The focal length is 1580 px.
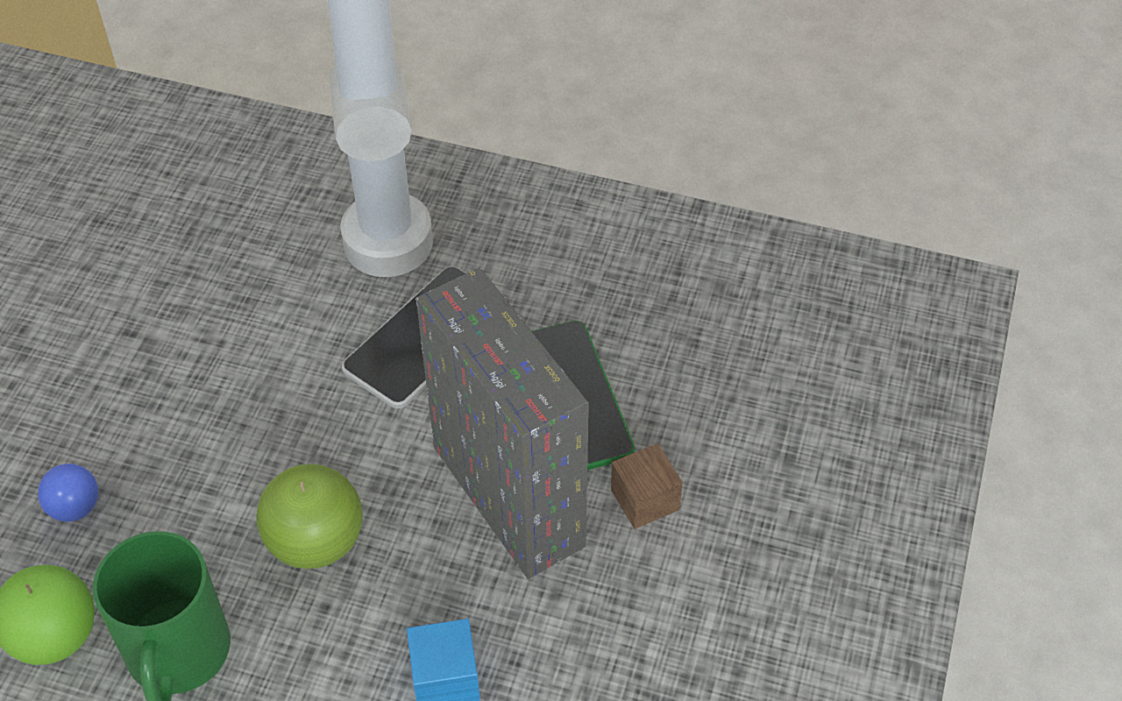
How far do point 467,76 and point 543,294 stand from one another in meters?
1.450

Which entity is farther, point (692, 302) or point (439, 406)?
point (692, 302)

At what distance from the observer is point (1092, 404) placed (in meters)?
2.378

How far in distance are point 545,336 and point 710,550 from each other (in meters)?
0.254

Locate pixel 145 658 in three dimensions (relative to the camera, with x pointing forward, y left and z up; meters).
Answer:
(1.124, 0.296, -0.219)

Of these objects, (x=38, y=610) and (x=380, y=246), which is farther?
(x=380, y=246)

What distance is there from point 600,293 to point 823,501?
289 mm

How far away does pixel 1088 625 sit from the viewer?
7.063ft

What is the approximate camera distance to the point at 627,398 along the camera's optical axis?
4.505 feet

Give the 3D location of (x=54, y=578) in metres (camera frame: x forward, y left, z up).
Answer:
(1.192, 0.382, -0.172)

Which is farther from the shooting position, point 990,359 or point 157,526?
point 990,359

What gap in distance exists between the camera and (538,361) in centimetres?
114.4

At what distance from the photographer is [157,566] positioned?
1205 millimetres

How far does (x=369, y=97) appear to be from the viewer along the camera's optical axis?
129.9 cm

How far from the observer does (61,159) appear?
155.1cm

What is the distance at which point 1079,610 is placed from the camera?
2.167m

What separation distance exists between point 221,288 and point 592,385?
1.178 feet

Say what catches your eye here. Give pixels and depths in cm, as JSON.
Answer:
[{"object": "block", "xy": [443, 662], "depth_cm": 116.9}, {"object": "mug", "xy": [154, 596], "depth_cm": 123.4}]
